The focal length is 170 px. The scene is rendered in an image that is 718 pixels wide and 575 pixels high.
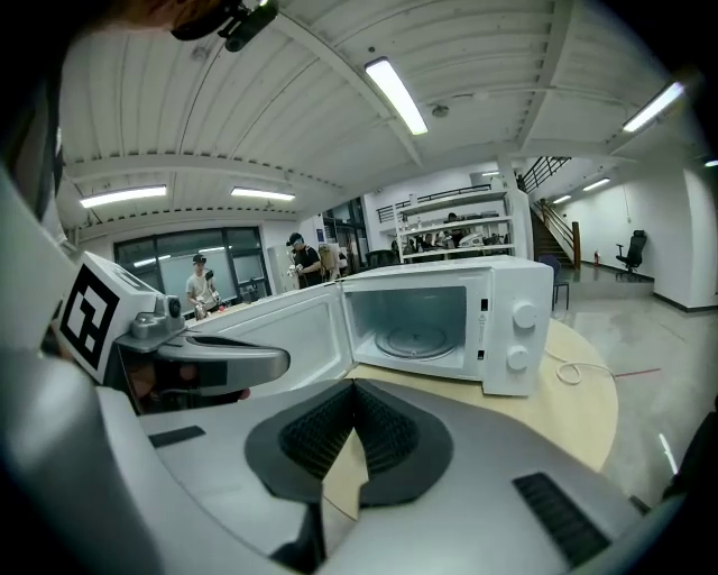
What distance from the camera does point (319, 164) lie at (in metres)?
2.578

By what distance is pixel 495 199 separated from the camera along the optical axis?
2234 mm

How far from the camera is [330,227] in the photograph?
17.198 feet

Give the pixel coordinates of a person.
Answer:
(297, 253)

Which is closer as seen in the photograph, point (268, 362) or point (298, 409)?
point (298, 409)

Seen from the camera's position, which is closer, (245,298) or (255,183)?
(255,183)

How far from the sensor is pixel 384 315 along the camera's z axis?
2.144ft

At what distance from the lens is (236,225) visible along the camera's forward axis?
12.407 feet

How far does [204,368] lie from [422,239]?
3784mm

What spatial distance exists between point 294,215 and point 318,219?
0.764 metres

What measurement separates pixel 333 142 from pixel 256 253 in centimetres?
347.7

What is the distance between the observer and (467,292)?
0.915ft

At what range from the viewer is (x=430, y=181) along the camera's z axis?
14.239 feet

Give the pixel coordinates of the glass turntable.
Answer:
(417, 340)

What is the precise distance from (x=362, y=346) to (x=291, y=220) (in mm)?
5261

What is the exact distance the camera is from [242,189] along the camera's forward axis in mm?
2165

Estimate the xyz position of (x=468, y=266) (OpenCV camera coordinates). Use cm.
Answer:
(20.0, -5.5, 26.8)

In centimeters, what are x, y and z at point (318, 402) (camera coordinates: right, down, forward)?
(-1.9, 5.4, 7.8)

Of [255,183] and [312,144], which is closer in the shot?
[312,144]
